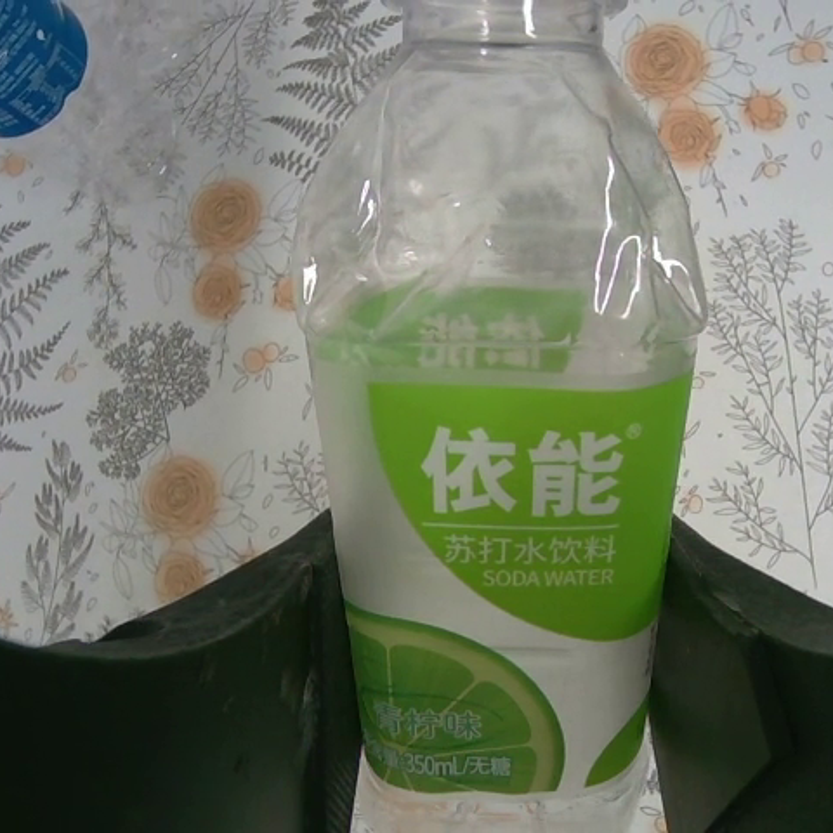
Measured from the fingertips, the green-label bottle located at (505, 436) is 7 cm away.
